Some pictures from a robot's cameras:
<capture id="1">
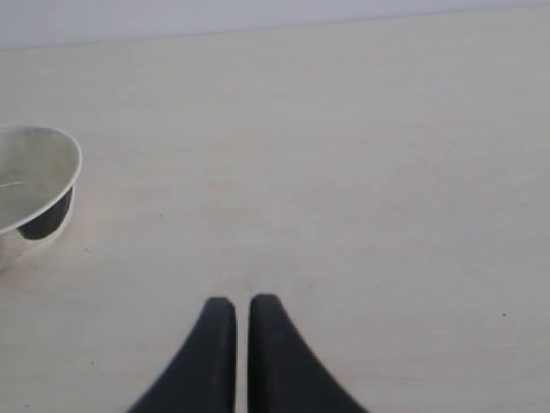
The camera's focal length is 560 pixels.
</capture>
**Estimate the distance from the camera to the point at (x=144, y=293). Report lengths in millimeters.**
346 mm.

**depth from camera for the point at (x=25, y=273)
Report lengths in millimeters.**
362 mm.

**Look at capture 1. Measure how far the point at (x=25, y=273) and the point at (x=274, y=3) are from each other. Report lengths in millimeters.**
428 mm.

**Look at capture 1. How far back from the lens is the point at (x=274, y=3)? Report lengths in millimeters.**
642 mm.

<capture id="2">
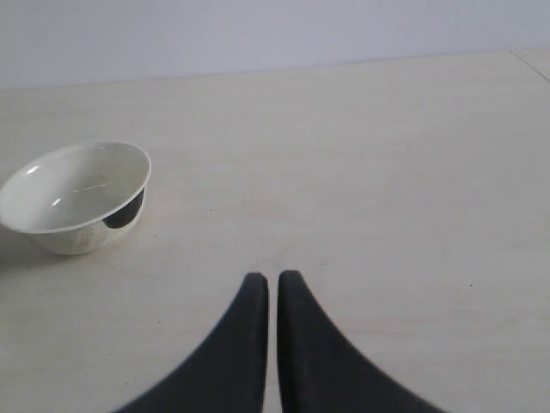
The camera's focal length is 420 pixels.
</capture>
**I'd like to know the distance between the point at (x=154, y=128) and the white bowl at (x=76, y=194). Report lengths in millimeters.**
159 mm.

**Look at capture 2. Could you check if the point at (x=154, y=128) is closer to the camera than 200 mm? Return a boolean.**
False

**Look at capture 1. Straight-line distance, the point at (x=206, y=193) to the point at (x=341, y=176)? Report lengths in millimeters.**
105 mm.

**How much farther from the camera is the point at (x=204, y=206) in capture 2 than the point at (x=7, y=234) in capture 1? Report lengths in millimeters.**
95 mm.

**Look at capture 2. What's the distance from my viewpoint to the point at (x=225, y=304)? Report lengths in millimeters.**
318 mm.

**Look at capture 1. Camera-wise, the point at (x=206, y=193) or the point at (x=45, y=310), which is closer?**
The point at (x=45, y=310).

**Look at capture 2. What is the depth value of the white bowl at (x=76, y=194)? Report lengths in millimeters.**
413 mm.

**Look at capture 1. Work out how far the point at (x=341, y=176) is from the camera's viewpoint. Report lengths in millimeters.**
434 mm.

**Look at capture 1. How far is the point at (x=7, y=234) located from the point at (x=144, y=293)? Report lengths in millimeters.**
88 mm.

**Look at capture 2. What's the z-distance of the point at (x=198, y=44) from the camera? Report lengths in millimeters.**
635 mm.

